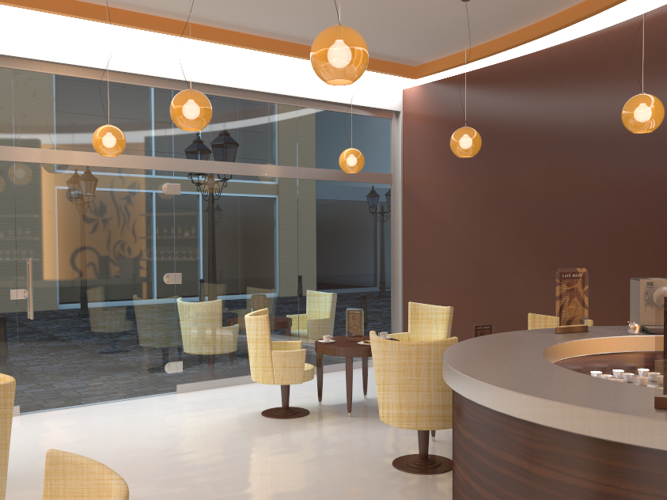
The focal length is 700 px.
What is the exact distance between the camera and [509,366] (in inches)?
128

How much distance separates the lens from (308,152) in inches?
351

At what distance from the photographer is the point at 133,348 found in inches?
300

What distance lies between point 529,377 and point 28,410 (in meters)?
5.67

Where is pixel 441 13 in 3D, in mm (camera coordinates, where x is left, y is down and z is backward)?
(-1090, -2389, -7141)

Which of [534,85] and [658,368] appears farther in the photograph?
[534,85]

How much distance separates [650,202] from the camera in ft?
21.1

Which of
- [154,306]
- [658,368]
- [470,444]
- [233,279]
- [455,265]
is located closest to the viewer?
[658,368]

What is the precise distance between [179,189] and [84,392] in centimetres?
241

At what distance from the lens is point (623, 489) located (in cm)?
239

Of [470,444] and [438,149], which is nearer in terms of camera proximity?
[470,444]

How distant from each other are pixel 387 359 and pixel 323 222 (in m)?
4.22

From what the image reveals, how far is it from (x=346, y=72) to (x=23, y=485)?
12.0ft

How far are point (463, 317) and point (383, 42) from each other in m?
3.48

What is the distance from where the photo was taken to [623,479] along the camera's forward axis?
239 centimetres

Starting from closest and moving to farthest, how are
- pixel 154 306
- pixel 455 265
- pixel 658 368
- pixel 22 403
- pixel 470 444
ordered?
pixel 658 368, pixel 470 444, pixel 22 403, pixel 154 306, pixel 455 265

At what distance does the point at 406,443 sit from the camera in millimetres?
5850

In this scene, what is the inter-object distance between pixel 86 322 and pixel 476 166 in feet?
15.9

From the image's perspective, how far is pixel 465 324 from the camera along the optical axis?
345 inches

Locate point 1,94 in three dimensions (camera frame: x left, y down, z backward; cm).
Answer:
(320, -150, -686)

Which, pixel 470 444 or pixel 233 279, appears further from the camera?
pixel 233 279

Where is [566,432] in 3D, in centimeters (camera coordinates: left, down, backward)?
(-86, 67, -255)

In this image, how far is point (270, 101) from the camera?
8.58 meters
